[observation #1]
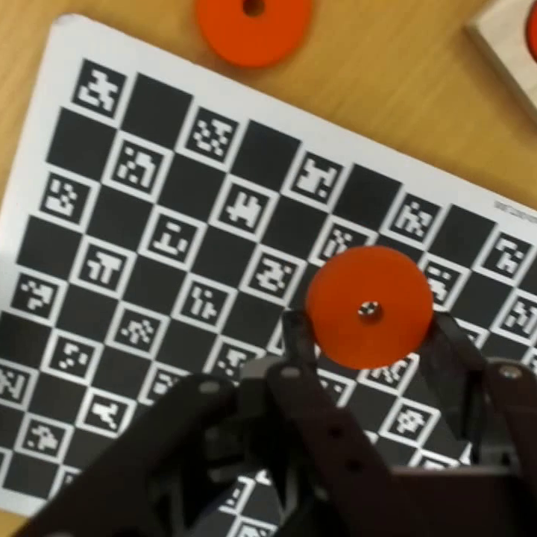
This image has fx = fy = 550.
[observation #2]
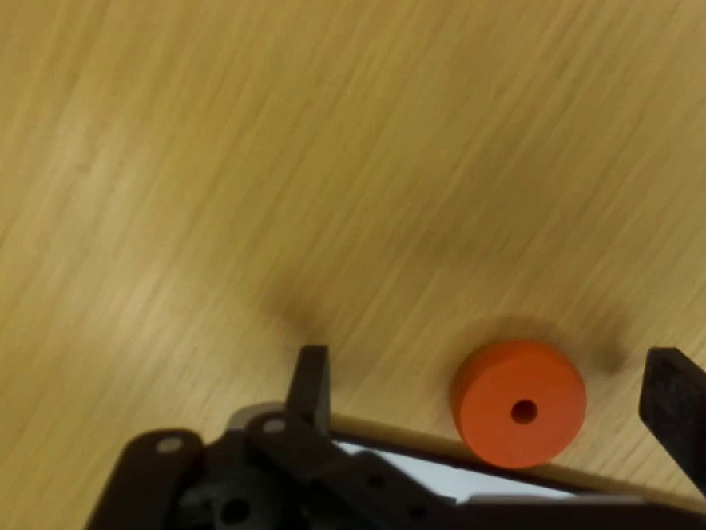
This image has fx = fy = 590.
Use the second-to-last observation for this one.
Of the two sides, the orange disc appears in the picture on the right.
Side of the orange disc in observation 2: right.
